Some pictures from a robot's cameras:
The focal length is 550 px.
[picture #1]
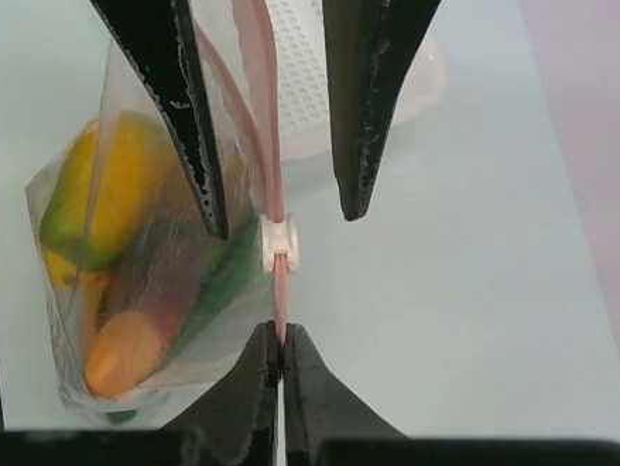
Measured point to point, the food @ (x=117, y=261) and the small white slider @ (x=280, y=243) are 18.7 centimetres apart.
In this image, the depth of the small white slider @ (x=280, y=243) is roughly 14.6 centimetres.
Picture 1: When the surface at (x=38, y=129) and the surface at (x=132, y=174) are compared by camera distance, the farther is the surface at (x=38, y=129).
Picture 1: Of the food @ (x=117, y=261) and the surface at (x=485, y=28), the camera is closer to the food @ (x=117, y=261).
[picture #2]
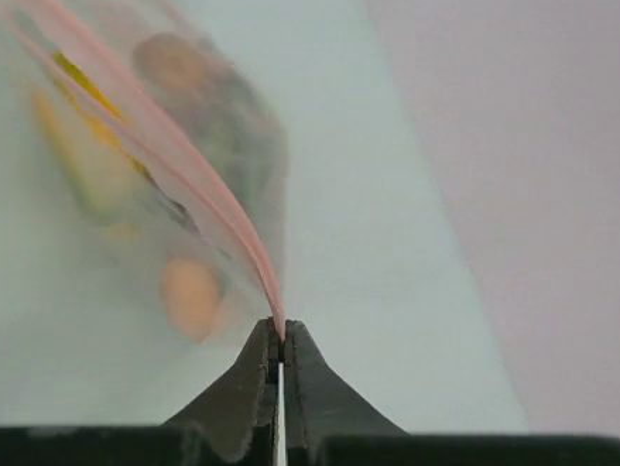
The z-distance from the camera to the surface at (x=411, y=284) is 64.9 centimetres.
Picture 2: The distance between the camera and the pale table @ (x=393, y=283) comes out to 63.0 centimetres.
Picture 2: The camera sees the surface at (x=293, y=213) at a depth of 56.4 centimetres.
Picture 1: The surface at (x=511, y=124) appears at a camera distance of 72.0 centimetres.
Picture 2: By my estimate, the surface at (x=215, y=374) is 45.2 centimetres from the camera.
